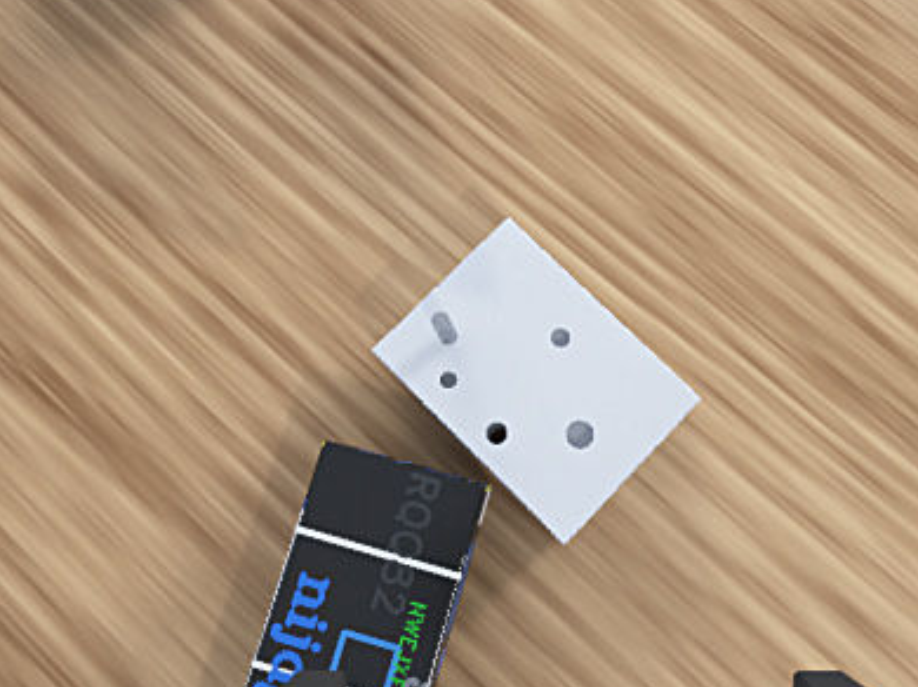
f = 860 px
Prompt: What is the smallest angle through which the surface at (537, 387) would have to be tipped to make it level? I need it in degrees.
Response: 0 degrees

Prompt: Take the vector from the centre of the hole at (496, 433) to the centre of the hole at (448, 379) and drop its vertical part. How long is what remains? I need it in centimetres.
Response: 2 centimetres

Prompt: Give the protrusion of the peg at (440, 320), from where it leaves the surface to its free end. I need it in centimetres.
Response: 3 centimetres

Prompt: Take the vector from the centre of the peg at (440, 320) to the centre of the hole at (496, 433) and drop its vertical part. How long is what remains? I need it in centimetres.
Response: 3 centimetres

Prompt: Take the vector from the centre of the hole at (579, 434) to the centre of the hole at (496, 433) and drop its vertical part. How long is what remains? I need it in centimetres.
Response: 3 centimetres

